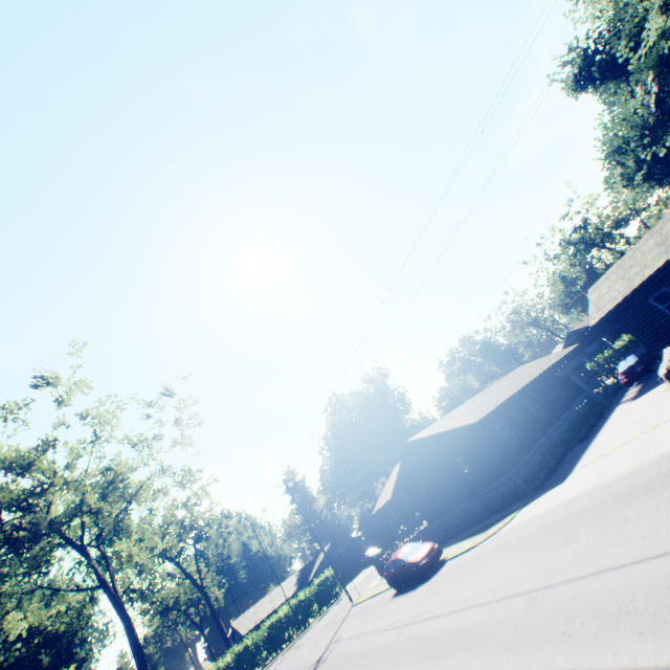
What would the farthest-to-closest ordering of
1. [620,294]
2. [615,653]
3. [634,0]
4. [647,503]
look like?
1. [634,0]
2. [620,294]
3. [647,503]
4. [615,653]

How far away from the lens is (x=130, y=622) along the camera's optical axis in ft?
67.1

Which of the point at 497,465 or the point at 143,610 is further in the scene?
the point at 143,610

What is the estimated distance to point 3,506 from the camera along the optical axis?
60.6 feet

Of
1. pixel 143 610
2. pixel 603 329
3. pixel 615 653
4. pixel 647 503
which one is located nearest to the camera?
pixel 615 653

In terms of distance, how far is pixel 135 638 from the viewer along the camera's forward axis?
20078 millimetres

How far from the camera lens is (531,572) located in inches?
393

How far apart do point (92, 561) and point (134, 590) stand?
691 centimetres

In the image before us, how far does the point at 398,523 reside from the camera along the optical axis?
49.9 m

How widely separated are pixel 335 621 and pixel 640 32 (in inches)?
2219

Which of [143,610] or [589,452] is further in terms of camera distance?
[143,610]

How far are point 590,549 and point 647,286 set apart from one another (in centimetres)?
1827

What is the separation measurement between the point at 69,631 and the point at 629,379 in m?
83.6

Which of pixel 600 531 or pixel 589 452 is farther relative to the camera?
pixel 589 452

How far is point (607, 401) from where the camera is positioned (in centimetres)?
2544

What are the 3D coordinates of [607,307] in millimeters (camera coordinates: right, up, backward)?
(16917, 1721, -20781)

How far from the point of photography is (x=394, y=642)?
1324 centimetres

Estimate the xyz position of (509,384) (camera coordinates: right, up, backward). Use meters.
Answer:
(15.41, -4.40, -29.61)

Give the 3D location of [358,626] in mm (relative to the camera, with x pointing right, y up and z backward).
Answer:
(1402, -17352, -19938)

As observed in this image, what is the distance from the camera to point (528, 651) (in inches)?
275

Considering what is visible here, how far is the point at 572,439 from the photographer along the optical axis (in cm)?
2239

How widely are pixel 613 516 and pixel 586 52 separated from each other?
1887 inches

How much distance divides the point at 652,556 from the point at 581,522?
411 cm
